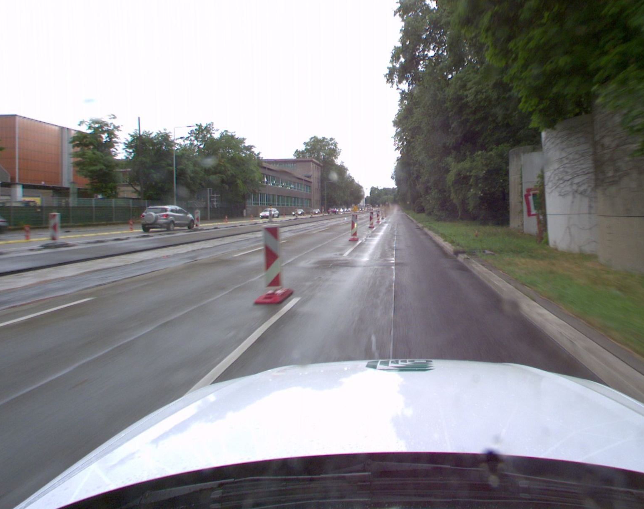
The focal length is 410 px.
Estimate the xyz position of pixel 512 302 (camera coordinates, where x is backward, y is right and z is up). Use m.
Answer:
(-6.20, 3.09, -0.77)

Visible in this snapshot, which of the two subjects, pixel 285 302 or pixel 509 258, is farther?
pixel 509 258

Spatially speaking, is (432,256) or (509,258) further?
(432,256)

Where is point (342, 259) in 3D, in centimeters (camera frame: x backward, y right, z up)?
(-1199, 72, -12)

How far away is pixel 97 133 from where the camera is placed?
143 ft

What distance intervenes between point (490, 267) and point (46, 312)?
26.5 ft

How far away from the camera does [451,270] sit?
9.29m

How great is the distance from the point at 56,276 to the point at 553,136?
1430 cm

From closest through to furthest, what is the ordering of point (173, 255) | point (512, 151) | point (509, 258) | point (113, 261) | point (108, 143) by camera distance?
point (509, 258), point (113, 261), point (173, 255), point (512, 151), point (108, 143)

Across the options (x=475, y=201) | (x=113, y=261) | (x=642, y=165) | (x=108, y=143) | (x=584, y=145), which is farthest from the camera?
(x=108, y=143)

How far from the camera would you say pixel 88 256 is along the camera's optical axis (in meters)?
13.8

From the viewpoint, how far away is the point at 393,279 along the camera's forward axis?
27.8 feet

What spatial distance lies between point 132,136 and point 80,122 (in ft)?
19.0

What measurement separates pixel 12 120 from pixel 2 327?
62393mm

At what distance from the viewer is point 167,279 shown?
947 centimetres

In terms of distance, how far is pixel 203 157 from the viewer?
2342 inches

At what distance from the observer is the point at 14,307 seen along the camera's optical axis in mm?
7489

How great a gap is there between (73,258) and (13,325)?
7.68 meters

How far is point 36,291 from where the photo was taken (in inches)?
339

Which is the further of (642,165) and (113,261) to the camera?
(113,261)

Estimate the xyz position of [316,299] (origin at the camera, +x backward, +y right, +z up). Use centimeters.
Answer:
(-705, -2, -73)

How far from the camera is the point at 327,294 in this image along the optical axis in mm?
7322

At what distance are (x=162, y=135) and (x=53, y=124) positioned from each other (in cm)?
2334
